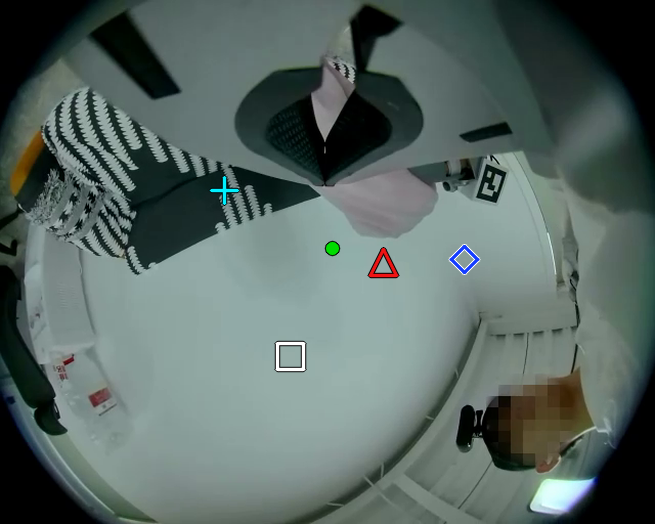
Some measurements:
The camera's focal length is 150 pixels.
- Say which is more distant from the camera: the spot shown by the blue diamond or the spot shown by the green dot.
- the spot shown by the blue diamond
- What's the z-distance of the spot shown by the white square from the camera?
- 0.709m
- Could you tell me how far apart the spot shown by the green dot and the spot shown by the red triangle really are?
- 0.404m
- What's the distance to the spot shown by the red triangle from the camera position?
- 1.062m
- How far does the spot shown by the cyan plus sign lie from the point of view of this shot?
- 0.662m
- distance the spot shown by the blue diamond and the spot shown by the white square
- 1.869m
